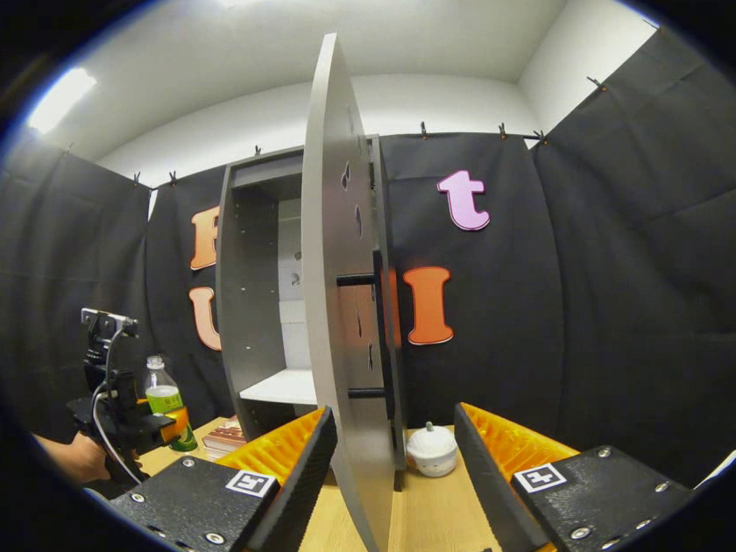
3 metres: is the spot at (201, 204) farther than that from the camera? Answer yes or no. No.
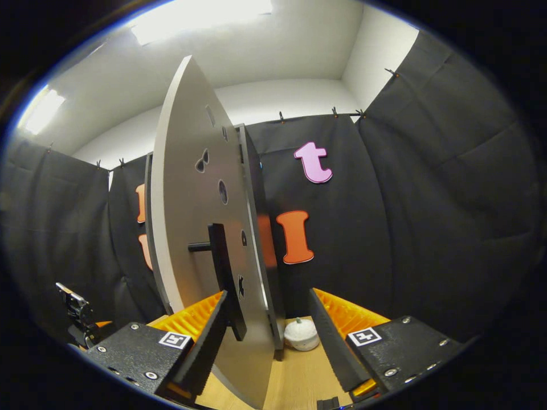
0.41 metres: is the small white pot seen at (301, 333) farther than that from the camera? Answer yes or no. Yes.
